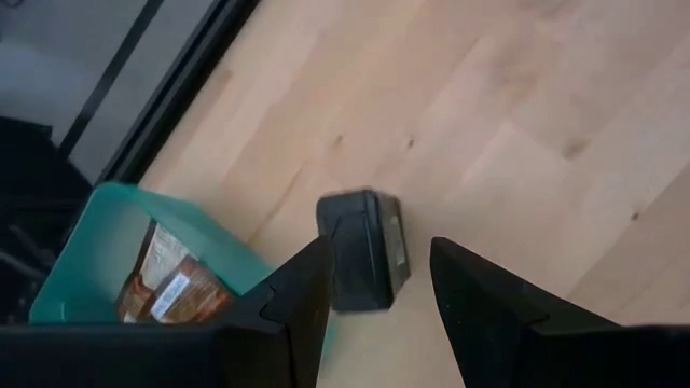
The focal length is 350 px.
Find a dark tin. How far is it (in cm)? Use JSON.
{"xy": [364, 250], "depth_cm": 15.8}
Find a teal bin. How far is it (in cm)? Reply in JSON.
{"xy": [87, 248], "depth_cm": 23.7}
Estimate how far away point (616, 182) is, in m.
0.203
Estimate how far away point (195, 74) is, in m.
0.271
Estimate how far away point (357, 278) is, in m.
0.159
